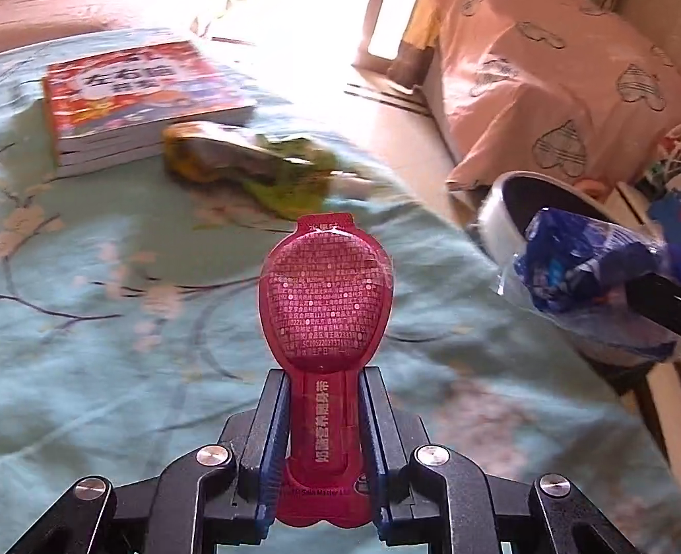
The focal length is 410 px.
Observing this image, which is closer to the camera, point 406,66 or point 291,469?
point 291,469

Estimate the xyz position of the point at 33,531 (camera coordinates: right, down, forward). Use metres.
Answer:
(-0.055, 0.047, 0.047)

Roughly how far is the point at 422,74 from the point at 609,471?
2.072m

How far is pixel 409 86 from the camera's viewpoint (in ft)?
6.419

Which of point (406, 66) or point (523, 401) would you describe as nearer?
point (523, 401)

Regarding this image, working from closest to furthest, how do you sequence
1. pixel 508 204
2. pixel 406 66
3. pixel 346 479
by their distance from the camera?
1. pixel 346 479
2. pixel 508 204
3. pixel 406 66

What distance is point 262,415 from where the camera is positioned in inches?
3.73

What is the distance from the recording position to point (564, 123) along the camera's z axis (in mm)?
1073

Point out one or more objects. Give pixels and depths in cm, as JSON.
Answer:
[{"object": "blue wrapper", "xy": [577, 266], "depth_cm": 14.0}, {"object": "red spoon-shaped plastic packet", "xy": [324, 299], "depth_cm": 12.7}, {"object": "teal floral table cover", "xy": [10, 306], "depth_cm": 16.2}]

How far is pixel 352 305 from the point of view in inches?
4.94

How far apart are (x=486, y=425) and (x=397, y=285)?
0.317ft

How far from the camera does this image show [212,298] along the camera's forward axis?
0.205 m

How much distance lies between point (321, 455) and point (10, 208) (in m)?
0.252

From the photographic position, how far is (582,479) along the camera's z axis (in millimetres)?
173

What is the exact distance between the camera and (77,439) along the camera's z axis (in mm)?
135

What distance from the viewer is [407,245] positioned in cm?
26.3

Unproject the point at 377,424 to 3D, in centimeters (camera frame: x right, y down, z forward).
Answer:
(0.9, 3.5, 9.2)

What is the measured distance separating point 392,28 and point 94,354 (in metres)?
2.286
